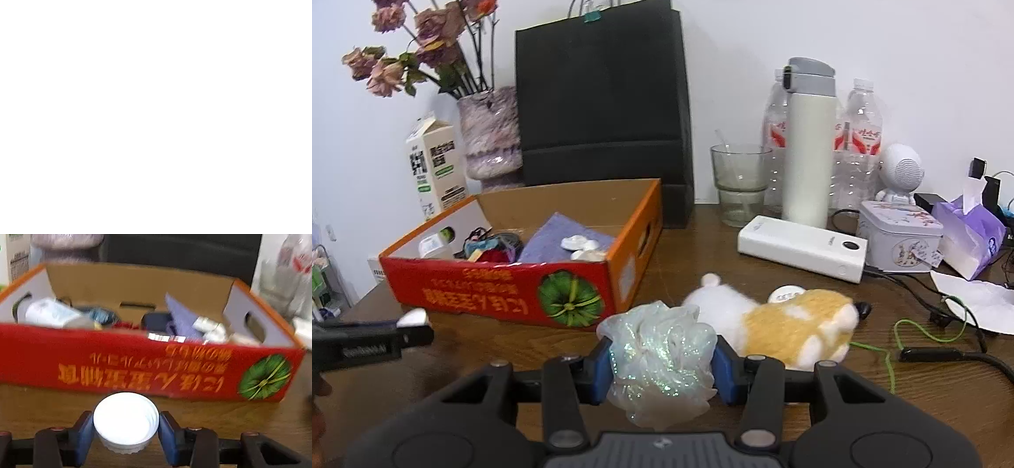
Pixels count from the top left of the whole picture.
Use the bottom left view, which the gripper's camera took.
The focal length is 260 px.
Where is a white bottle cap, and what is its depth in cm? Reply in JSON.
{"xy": [126, 421], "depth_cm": 13.2}
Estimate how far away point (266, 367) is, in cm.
22.0
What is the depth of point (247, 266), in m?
0.39
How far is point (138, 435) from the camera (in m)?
0.13
